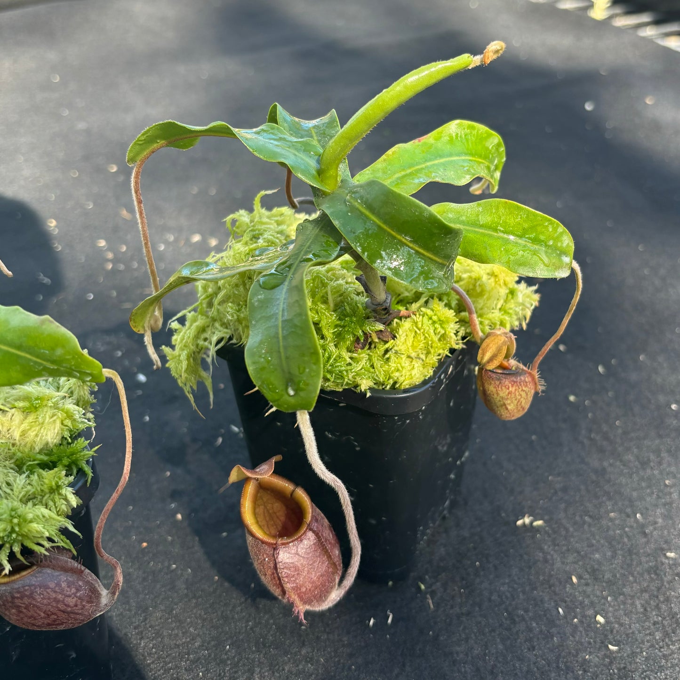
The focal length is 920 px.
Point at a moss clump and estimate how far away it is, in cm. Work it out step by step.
Location: (343, 313)
Edge pixels: (185, 311), (528, 319)
Span in the image = √((528 - 185)² + (319 - 311)²) = 343 px
Real span ≈ 10.6 cm
Depth = focal length · real span / span in the image = 920 · 10.6 / 343 = 28.4 cm
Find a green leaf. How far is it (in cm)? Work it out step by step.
Location: (252, 139)
Edge pixels: (140, 134), (320, 154)
Span in the image = √((320 - 140)² + (154 - 134)²) = 181 px
Real span ≈ 4.8 cm
Depth = focal length · real span / span in the image = 920 · 4.8 / 181 = 24.4 cm
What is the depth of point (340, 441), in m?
0.29
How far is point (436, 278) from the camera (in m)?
0.23
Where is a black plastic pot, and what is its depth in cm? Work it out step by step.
Location: (372, 455)
Edge pixels: (242, 419), (458, 478)
Span in the image = √((458 - 242)² + (478 - 419)²) = 224 px
Real span ≈ 7.3 cm
Depth = focal length · real span / span in the image = 920 · 7.3 / 224 = 30.0 cm
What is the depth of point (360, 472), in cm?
29.3
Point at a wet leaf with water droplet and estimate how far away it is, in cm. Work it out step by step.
Location: (289, 322)
Edge pixels: (275, 406), (307, 220)
Span in the image = √((307 - 275)² + (406 - 220)²) = 189 px
Real span ≈ 4.7 cm
Depth = focal length · real span / span in the image = 920 · 4.7 / 189 = 22.9 cm
